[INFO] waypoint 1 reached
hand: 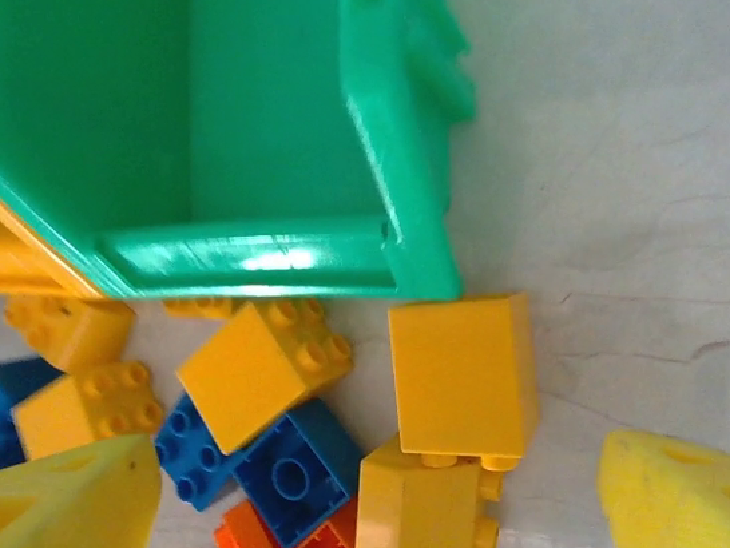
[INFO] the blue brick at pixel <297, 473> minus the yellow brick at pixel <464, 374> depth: 3.8 centimeters
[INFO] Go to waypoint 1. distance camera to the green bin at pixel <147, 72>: 18.0 centimeters
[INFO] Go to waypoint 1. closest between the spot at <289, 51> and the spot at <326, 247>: the spot at <326, 247>
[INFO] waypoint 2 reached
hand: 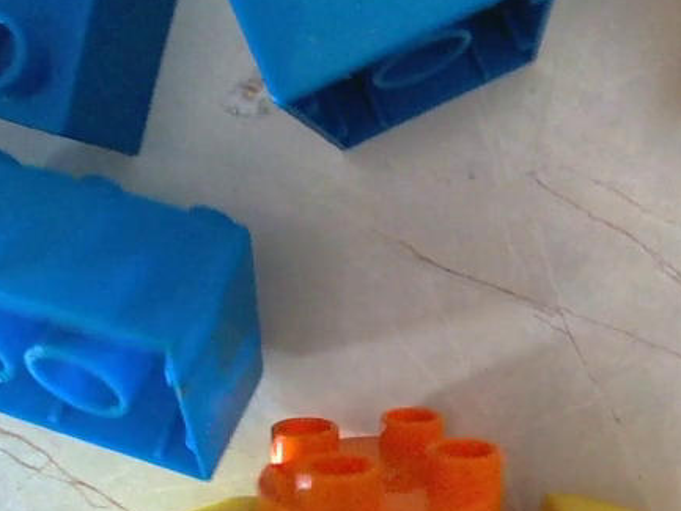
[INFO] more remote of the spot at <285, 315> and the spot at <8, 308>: the spot at <285, 315>
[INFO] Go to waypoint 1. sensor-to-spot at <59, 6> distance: 15.0 centimeters
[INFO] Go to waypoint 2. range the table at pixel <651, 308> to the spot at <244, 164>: 6.5 centimeters
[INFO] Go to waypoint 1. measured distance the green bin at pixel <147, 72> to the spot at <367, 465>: 14.8 centimeters
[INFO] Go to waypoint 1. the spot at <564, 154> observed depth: 14.8 centimeters
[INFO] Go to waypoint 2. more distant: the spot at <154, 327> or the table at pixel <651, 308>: the table at pixel <651, 308>
